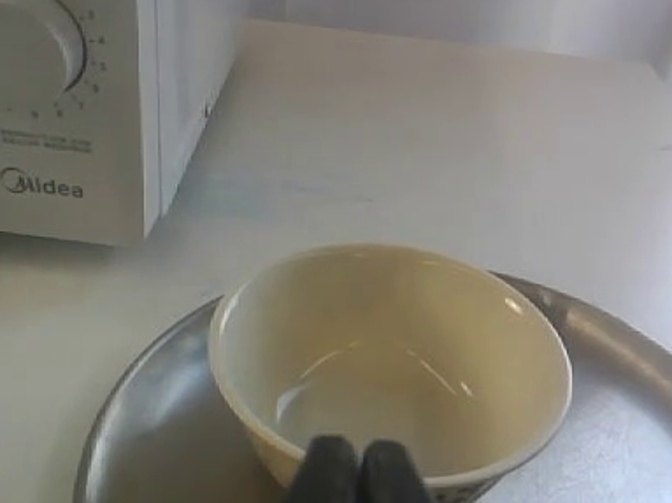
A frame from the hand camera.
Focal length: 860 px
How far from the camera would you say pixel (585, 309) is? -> About 16.1in.
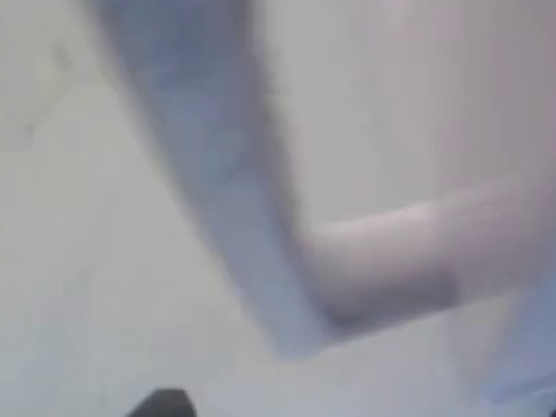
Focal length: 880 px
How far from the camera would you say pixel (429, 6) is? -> About 9.6in.
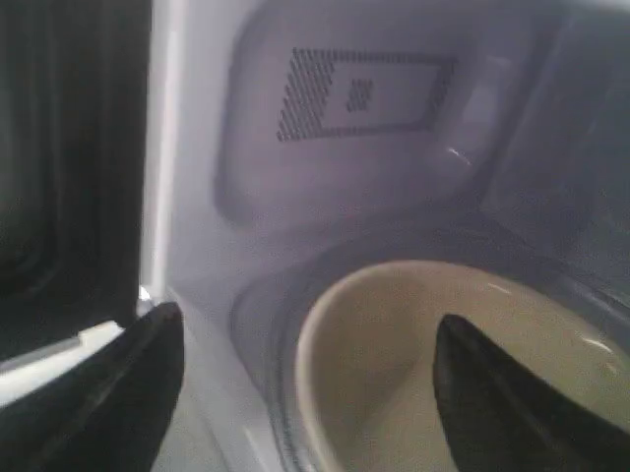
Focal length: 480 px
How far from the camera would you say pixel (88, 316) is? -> About 11.8in.
